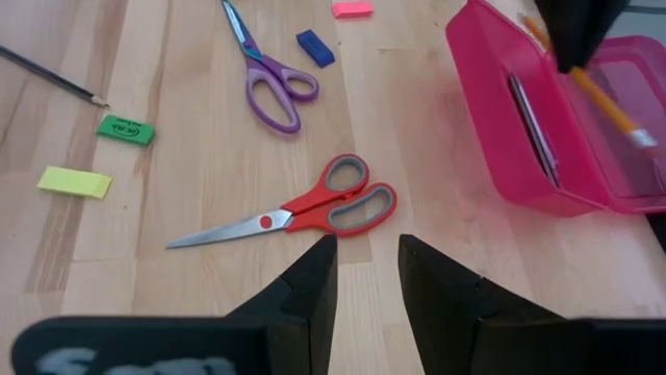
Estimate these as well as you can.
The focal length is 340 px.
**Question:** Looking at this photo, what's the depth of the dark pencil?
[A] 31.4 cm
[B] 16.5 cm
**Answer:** A

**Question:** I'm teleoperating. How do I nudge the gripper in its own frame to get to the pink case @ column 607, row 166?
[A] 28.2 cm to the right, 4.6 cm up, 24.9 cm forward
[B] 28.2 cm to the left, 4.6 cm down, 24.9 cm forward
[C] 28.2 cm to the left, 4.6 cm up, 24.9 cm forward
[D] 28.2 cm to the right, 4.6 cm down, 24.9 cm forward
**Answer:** D

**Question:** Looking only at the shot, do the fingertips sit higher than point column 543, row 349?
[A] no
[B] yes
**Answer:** B

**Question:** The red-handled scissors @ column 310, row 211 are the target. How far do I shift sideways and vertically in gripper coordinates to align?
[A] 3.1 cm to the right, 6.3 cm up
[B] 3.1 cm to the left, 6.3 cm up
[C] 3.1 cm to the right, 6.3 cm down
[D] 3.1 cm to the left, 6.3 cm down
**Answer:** D

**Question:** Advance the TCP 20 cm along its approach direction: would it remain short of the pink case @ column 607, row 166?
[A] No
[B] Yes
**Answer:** B

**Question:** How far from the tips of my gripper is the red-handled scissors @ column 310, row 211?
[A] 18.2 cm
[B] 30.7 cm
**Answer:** A

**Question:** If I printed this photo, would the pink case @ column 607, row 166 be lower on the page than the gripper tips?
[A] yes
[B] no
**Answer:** B

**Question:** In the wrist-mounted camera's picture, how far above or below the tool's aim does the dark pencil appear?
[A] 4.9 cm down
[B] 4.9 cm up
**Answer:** B

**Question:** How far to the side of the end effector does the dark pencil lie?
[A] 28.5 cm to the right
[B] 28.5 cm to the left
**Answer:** B

